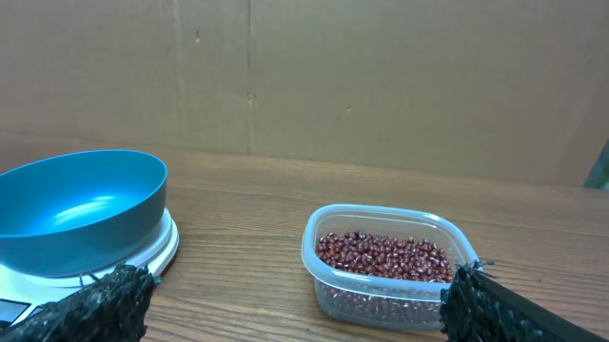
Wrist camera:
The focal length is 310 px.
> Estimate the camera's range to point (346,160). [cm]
63.5 cm
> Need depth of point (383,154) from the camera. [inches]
24.4 in
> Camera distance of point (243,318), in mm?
293 mm
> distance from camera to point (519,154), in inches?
23.2 in
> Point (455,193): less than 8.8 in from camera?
no
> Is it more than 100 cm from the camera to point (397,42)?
no
